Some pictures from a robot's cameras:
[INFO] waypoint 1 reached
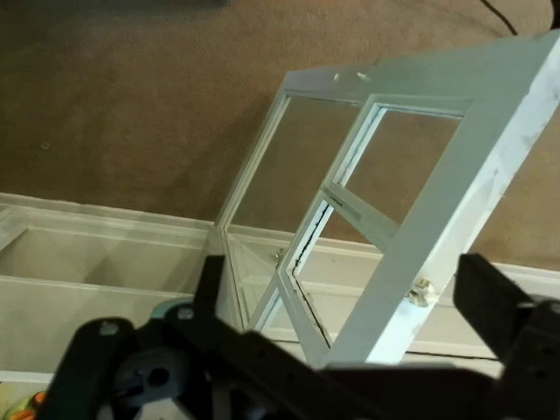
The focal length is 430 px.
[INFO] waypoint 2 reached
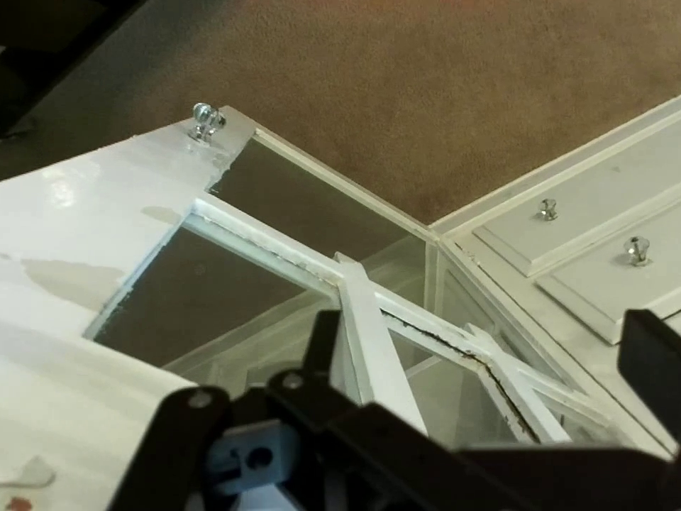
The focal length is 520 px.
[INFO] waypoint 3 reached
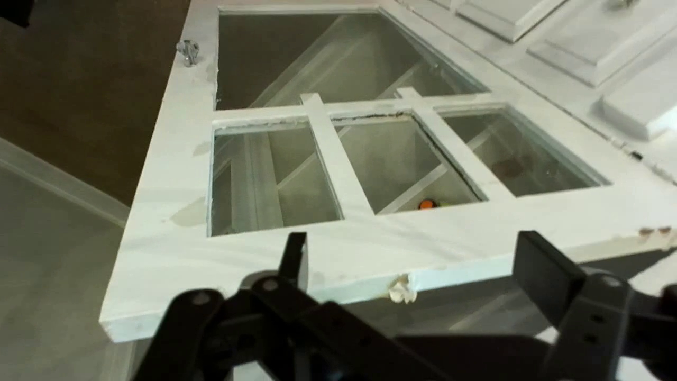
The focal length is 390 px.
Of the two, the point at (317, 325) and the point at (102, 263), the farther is the point at (102, 263).
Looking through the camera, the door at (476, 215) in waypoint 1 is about 0.301 metres away.
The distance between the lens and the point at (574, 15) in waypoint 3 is 0.555 metres.
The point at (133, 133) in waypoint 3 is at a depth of 1.141 metres.
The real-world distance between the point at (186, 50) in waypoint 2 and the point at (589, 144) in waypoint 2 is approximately 0.822 metres.
